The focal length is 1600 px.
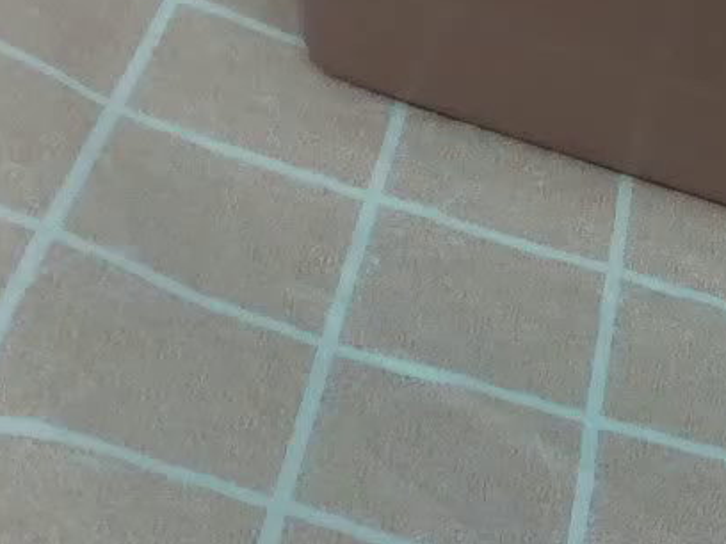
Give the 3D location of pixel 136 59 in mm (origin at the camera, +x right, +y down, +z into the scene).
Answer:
(-42, -40, 323)

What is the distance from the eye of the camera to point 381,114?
1.078 feet

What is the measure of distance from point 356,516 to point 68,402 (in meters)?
0.048

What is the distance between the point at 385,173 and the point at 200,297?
5.2 cm

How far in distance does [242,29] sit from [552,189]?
70mm

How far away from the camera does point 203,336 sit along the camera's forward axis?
27.8 centimetres

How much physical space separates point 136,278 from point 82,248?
10mm

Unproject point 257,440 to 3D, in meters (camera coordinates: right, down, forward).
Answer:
(-0.017, 0.027, 0.265)

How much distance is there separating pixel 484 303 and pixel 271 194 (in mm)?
44

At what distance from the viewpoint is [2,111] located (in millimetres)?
305

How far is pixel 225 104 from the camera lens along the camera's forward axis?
320 millimetres

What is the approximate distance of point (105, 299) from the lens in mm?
279

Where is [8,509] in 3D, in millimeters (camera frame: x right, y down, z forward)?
(-51, 35, 247)

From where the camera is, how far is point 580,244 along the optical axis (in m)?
0.315

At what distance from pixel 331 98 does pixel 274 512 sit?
10.3 cm

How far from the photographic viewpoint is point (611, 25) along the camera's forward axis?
29.4 cm

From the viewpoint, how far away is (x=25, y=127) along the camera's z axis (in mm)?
303

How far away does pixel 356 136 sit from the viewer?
323 millimetres
